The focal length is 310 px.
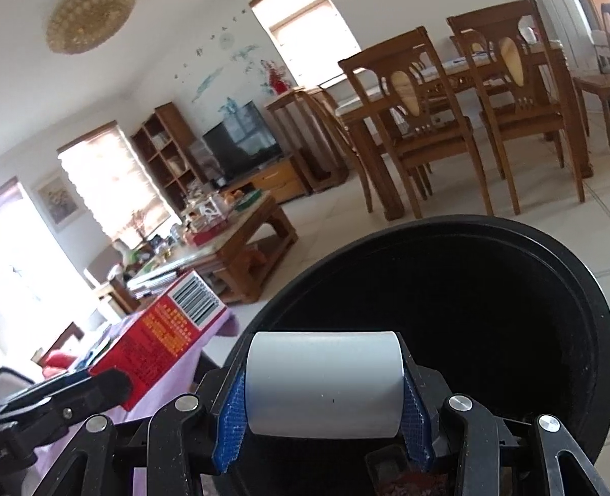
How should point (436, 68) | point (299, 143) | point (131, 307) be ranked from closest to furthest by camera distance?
point (436, 68)
point (131, 307)
point (299, 143)

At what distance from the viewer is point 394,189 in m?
1.986

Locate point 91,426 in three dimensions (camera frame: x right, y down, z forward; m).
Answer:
(-0.062, 0.049, 0.062)

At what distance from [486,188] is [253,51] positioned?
124.15 inches

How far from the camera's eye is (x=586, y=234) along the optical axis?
39.00 inches

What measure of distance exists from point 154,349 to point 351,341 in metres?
0.124

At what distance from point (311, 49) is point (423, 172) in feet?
7.125

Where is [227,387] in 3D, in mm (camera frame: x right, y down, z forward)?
(-25, 44, 91)

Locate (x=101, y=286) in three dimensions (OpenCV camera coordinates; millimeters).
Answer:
(-2268, 390, 2940)

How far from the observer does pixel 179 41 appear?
3353 mm

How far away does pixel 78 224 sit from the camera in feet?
10.583

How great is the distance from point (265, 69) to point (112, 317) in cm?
335.5

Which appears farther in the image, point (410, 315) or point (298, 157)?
point (298, 157)

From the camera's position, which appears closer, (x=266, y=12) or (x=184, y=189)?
(x=266, y=12)

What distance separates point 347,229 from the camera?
2240 mm

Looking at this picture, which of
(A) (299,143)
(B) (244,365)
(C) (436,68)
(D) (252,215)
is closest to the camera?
(B) (244,365)

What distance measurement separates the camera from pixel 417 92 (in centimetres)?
127.2

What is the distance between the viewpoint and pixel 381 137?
4.838ft

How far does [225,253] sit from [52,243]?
2.753m

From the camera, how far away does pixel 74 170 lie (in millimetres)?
3296

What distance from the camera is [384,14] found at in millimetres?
2545

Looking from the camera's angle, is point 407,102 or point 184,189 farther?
point 184,189

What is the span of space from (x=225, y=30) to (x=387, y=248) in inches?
160.08
